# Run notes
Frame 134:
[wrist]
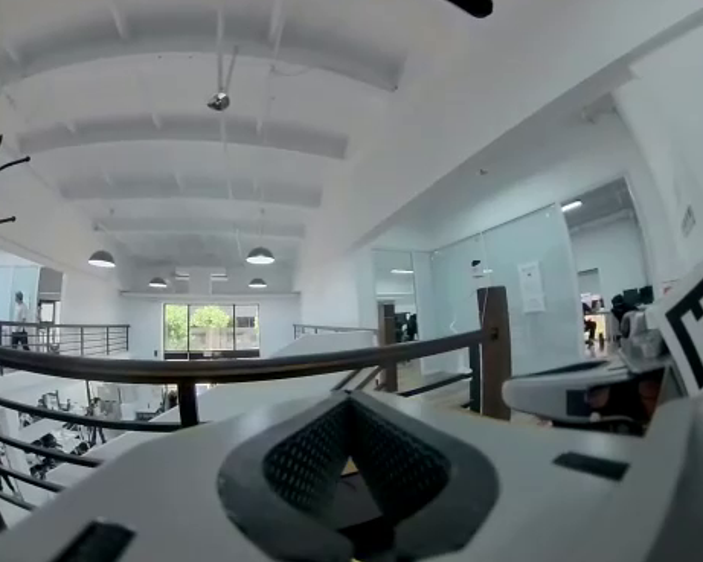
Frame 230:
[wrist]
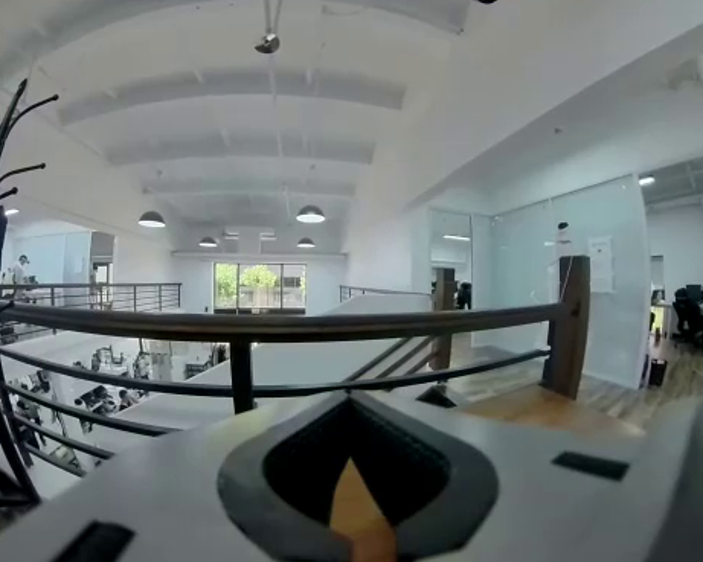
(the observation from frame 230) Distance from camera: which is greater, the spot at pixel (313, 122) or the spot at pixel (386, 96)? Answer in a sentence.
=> My answer is the spot at pixel (313, 122).
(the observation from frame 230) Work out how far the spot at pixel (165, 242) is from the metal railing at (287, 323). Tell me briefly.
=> Somewhere around 7.14 m.
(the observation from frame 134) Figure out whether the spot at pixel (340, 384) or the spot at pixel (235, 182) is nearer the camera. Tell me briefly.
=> The spot at pixel (340, 384).
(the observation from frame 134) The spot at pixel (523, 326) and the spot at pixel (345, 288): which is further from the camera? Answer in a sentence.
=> I think the spot at pixel (345, 288).
